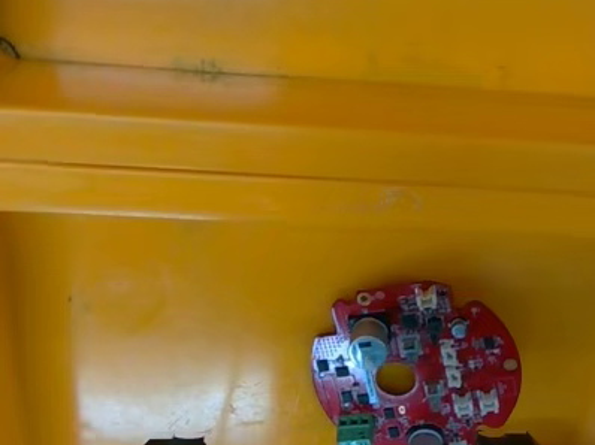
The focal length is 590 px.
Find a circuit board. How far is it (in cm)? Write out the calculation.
Position in the image: (464, 369)
Edges: (311, 363), (520, 376)
Span in pixels = sqrt((520 - 311)^2 + (376 - 363)^2) = 209 px
Physical span: about 9.2 cm
Depth = focal length * physical span / span in pixels = 590 * 9.2 / 209 = 26.0 cm
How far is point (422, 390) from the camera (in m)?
0.262
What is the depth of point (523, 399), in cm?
27.7
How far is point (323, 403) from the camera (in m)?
0.269
